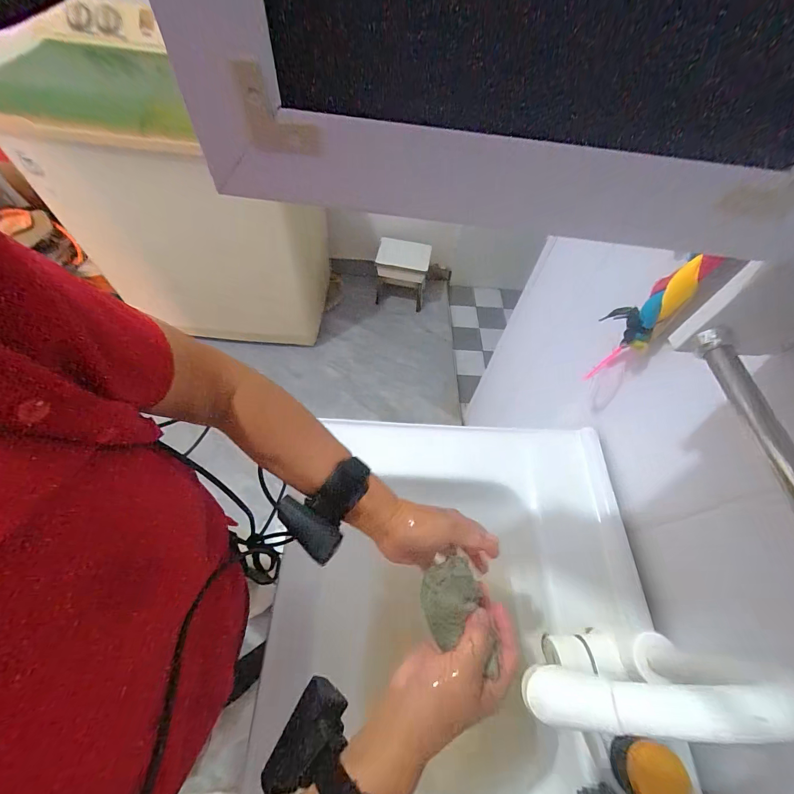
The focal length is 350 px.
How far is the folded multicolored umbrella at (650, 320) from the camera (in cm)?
47.9
